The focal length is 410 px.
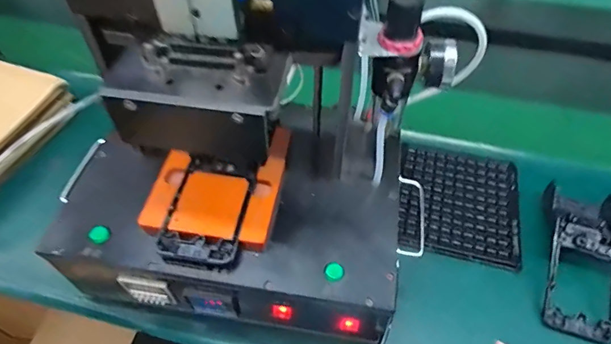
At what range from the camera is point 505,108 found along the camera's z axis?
2.322ft

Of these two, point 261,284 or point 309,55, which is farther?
point 261,284

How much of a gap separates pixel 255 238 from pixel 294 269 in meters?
0.04

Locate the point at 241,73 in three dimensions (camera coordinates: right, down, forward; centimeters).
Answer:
(-4.6, -7.0, 29.3)

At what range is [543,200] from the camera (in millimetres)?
514

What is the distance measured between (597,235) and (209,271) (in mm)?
437

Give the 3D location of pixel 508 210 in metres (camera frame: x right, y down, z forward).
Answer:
(0.260, 0.050, 0.526)

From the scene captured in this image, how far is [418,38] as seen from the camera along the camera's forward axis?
1.069 feet

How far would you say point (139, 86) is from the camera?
0.29 meters

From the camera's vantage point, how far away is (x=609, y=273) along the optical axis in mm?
451

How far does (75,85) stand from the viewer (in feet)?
2.10

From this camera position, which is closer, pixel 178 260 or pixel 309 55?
pixel 309 55

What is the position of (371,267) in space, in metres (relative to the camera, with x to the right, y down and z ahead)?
(0.059, 0.085, 0.366)

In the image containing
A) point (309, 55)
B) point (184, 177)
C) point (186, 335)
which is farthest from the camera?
point (186, 335)

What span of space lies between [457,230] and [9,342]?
95.6 centimetres

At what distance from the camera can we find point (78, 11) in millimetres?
323

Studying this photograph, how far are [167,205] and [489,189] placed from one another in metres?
0.41

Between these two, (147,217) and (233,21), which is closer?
(233,21)

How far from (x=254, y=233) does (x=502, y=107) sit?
0.54m

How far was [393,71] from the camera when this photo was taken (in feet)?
1.12

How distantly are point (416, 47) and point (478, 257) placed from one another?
0.941 feet

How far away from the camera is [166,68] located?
0.30 m

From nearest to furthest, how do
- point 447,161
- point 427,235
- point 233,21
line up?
point 233,21 < point 427,235 < point 447,161
